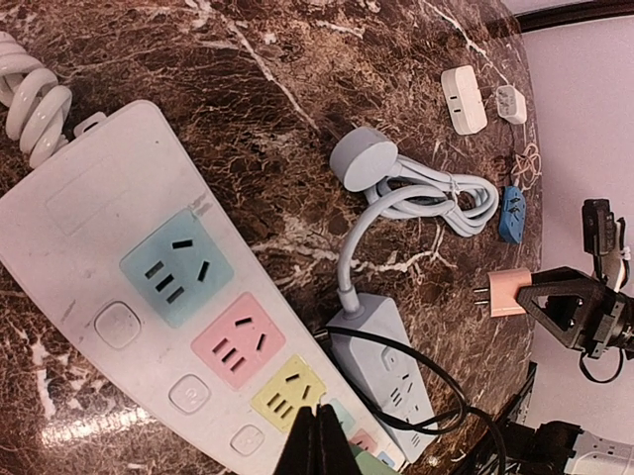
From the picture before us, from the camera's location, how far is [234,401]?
0.135m

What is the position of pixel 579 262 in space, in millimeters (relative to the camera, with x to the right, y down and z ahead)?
(526, 47, 515)

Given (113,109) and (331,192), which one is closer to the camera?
(113,109)

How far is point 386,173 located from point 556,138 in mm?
557

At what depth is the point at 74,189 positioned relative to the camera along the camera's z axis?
93mm

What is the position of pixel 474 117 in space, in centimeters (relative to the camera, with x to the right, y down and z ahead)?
(15.7, -11.5, 28.3)

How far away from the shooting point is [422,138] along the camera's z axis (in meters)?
0.257

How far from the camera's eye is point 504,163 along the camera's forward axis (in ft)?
1.230

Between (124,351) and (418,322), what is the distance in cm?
22.9

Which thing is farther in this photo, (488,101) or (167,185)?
(488,101)

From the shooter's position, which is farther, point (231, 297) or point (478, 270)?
point (478, 270)

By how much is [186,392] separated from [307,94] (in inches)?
6.56

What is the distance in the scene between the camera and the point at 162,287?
11.5cm

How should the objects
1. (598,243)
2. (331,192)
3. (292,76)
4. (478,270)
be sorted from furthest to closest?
(478,270) → (598,243) → (331,192) → (292,76)

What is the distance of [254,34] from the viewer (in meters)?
0.161

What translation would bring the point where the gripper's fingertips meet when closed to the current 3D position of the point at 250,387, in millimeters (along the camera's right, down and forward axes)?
(-28, 12, 48)

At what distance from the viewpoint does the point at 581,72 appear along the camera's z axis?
1.469ft

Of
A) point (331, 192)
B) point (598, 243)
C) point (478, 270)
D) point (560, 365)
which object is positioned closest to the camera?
point (331, 192)

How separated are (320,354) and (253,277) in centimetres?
5.7

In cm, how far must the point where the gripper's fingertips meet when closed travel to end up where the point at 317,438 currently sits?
1.8

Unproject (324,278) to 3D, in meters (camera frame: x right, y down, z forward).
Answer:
(0.009, 0.024, 0.202)

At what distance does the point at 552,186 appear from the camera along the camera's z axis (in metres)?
0.535

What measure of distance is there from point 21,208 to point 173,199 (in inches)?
2.19

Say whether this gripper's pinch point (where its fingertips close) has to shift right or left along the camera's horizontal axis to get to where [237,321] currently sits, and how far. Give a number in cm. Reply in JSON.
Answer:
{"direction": "left", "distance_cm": 3.2}

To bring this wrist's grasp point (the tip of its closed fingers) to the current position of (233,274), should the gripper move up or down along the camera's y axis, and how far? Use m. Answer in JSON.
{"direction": "up", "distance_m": 0.040}

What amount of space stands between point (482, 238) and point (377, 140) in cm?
23.9

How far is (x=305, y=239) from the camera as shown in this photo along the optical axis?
0.191m
